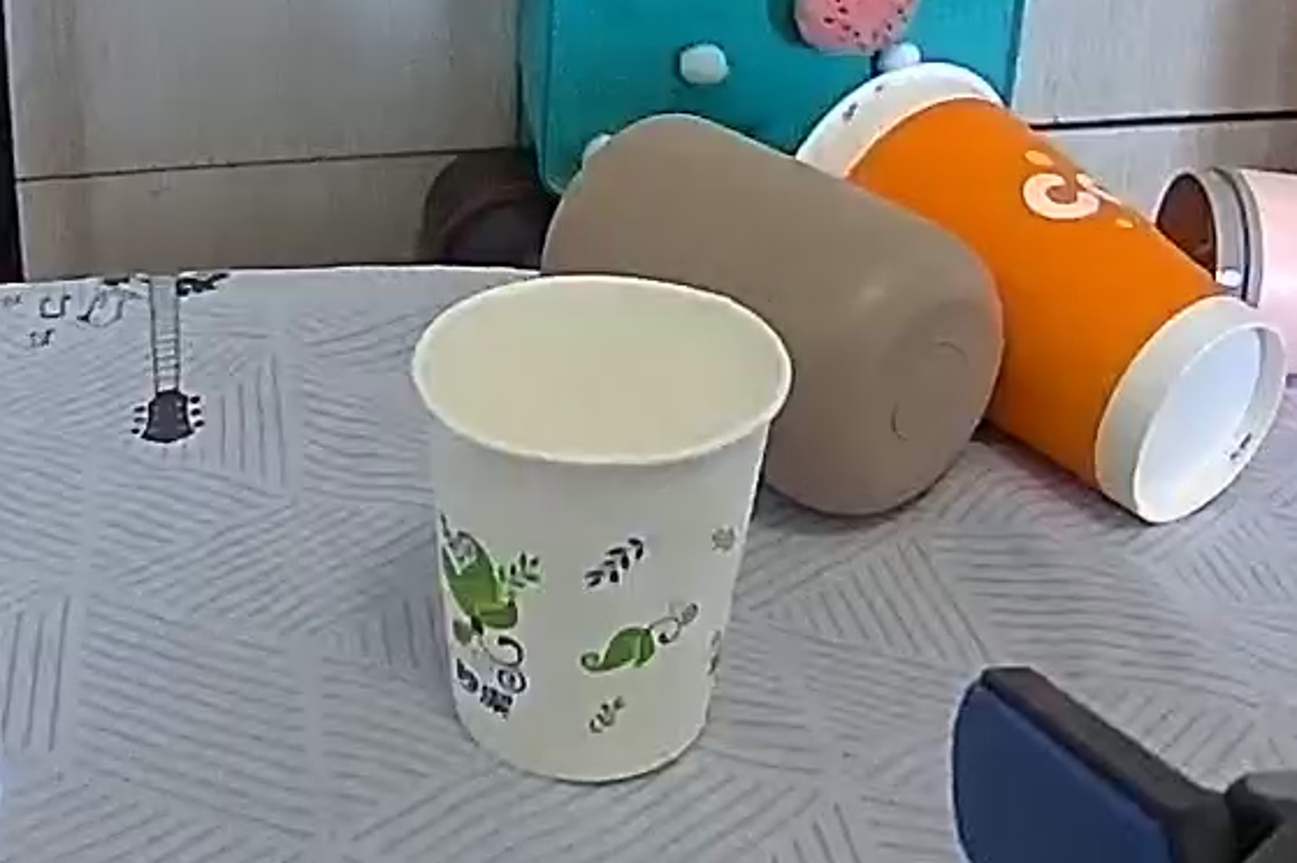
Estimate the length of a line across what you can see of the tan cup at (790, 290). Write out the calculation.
True size ≈ 12.0 cm
Edges: (626, 129), (956, 452)
Apparent size = √((956 − 626)² + (452 − 129)²) = 462 px
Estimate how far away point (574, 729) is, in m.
0.319
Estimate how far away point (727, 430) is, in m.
0.322
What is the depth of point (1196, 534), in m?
0.411
